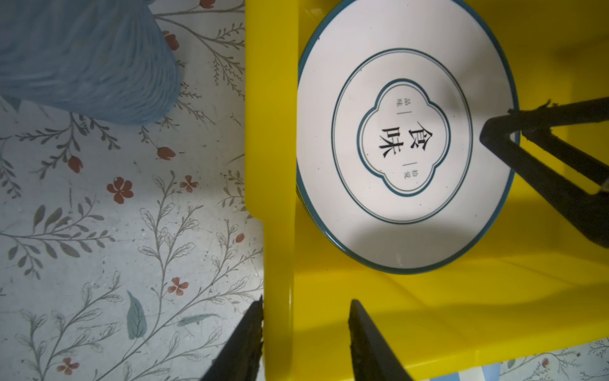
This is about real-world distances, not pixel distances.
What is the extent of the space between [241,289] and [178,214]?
0.076 metres

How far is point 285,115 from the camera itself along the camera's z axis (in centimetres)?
8.2

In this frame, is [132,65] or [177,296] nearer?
[132,65]

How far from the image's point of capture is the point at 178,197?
0.164m

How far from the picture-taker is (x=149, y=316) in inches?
6.49

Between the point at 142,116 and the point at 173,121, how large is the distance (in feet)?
0.077

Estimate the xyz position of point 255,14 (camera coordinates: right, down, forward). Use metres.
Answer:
(-0.018, -0.060, 0.078)

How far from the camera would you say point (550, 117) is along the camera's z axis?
0.117 metres

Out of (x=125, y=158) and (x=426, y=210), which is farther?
(x=426, y=210)

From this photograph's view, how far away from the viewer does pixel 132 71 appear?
9.9 centimetres

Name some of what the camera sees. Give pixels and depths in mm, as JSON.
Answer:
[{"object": "blue tumbler", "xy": [82, 56], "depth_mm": 74}]

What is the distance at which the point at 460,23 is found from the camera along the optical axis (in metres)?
0.164

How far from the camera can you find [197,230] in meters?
0.169

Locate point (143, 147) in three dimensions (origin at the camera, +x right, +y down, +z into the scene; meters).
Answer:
(-0.118, -0.029, 0.157)

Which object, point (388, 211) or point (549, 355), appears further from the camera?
point (549, 355)

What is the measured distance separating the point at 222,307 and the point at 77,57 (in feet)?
0.554

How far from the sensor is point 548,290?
163mm

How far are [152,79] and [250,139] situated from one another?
8.3 centimetres
